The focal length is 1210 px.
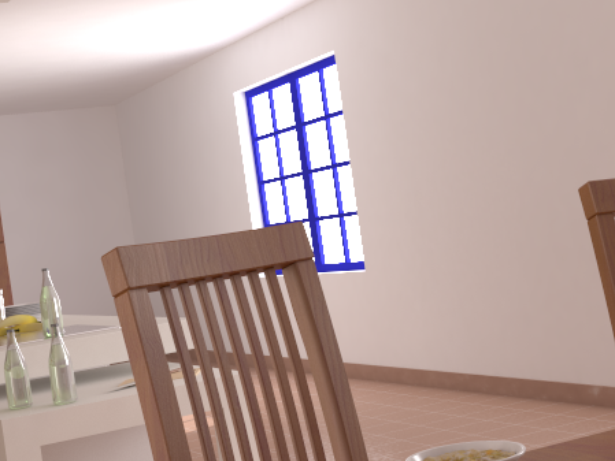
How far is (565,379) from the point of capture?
6056 millimetres

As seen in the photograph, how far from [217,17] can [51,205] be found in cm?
430

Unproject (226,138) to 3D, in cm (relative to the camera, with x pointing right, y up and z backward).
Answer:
(-64, 72, -956)

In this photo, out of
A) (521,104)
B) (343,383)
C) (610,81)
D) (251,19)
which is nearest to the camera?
(343,383)

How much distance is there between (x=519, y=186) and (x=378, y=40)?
1555 mm

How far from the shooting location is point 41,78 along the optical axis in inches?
377

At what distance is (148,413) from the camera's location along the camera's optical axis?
149cm

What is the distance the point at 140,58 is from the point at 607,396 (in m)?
4.89

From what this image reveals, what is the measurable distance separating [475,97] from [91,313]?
20.8 ft

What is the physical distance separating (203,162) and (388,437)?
4.72 meters

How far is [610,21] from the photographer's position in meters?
5.42

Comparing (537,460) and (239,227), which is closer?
(537,460)

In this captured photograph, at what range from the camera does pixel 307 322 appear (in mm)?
1701

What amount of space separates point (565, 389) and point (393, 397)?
1.25 meters

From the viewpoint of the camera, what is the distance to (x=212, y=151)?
985 cm

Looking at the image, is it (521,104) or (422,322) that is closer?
(521,104)

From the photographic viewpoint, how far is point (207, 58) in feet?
31.8

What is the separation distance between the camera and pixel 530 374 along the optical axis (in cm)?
631

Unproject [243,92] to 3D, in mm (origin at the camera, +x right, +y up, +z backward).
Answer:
(-497, 1067, -9356)

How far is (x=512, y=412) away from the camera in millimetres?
5979

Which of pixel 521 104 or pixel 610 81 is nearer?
pixel 610 81

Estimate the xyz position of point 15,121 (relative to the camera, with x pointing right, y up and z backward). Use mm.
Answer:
(-2788, 1048, -11584)

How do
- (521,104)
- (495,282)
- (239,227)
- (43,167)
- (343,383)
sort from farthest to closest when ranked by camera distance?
(43,167), (239,227), (495,282), (521,104), (343,383)
